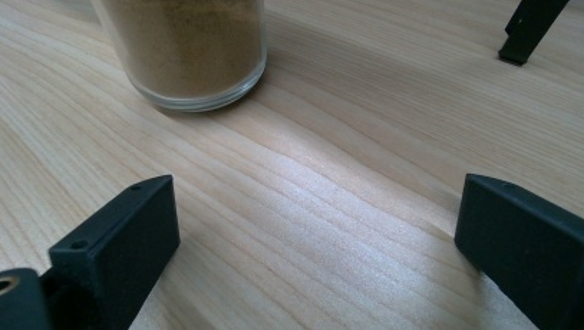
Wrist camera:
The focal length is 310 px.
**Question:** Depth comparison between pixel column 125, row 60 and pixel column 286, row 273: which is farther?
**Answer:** pixel column 125, row 60

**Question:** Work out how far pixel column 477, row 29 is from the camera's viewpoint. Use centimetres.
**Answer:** approximately 20.1 cm

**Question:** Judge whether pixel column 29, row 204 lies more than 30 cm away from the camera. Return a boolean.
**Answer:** false

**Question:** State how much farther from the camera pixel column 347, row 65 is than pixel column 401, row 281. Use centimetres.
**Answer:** approximately 7.2 cm

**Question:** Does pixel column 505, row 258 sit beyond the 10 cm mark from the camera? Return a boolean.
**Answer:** false

